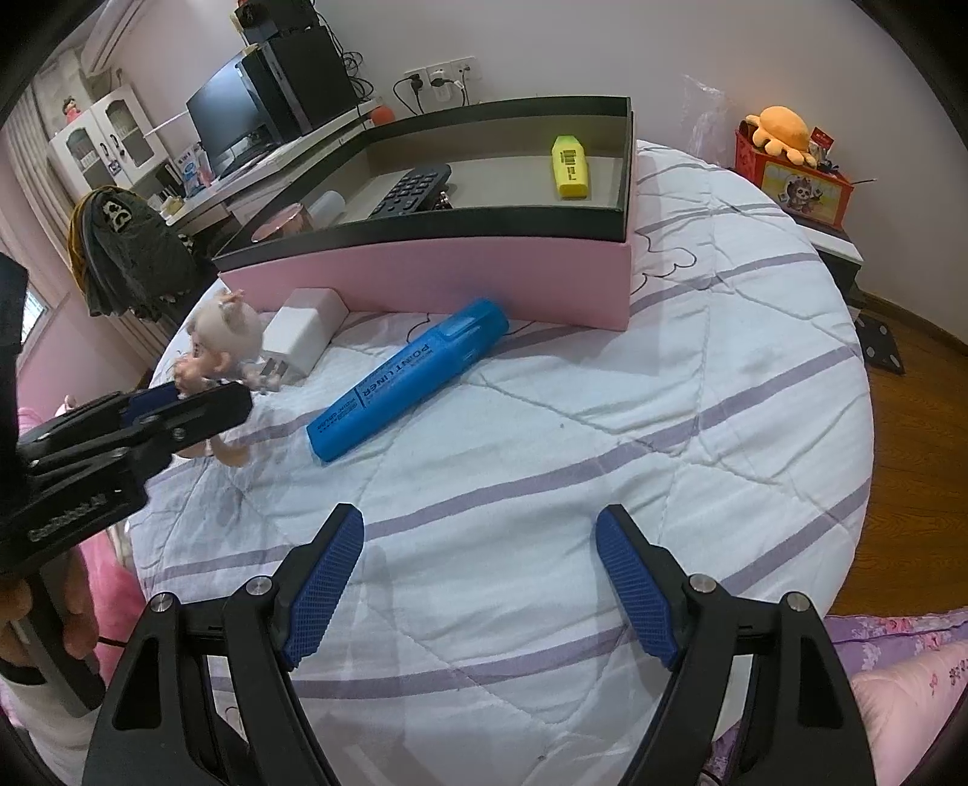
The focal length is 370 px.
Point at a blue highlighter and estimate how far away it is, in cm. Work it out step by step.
Location: (409, 378)
Endpoints: (312, 449), (502, 309)
Span in the image = sqrt((502 - 312)^2 + (449 - 309)^2) = 236 px
True span ≈ 10.3 cm
Depth = focal length * true span / span in the image = 370 * 10.3 / 236 = 16.1 cm
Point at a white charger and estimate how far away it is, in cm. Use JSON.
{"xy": [303, 333], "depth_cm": 18.6}
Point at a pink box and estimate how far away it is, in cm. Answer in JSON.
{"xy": [484, 279], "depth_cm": 15.8}
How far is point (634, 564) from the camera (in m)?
0.08
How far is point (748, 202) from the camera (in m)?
0.18
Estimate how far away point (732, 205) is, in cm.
18.6
